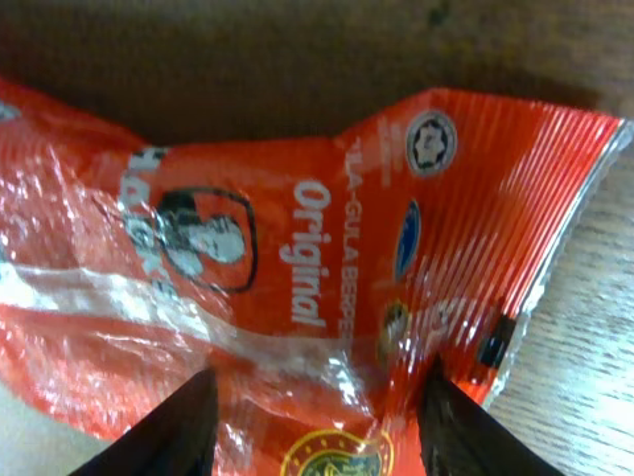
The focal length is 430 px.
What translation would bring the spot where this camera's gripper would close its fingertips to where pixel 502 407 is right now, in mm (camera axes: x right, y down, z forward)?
(42, 4, 1)

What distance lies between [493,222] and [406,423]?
0.142 ft

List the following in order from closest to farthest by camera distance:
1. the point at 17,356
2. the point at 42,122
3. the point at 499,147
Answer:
the point at 499,147 < the point at 42,122 < the point at 17,356

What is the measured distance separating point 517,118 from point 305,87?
38 mm

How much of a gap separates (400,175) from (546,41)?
0.029 metres

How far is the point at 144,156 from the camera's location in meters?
0.077

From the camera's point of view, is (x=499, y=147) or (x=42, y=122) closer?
(x=499, y=147)

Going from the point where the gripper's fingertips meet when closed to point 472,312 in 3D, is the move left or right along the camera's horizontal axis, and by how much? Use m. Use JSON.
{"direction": "right", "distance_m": 0.028}

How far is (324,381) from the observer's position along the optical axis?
0.079 m

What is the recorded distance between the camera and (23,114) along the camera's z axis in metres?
0.088

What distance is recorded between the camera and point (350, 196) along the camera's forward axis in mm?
65

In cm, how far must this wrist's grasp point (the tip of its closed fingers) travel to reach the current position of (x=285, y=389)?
1.5

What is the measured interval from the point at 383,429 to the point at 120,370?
0.199 ft

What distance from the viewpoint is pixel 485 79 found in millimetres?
69

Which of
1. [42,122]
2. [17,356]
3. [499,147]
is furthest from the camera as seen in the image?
[17,356]

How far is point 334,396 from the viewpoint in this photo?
80 mm

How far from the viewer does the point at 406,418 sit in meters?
0.083

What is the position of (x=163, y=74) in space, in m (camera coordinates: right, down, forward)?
(-0.033, -0.036, 0.093)

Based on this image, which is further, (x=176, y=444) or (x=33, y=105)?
(x=33, y=105)

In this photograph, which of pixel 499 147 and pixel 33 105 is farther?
pixel 33 105

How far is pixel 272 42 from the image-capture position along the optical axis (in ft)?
0.263

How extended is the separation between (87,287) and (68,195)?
0.068ft

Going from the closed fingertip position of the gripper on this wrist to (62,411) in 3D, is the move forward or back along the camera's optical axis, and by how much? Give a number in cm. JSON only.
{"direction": "forward", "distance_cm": 1.9}

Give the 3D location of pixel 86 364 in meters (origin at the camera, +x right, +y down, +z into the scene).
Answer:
(-0.055, 0.030, 0.102)

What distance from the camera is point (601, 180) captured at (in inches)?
2.68

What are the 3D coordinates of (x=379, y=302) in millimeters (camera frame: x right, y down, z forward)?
(11, 11, 72)

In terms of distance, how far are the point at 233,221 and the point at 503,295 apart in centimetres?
4.8
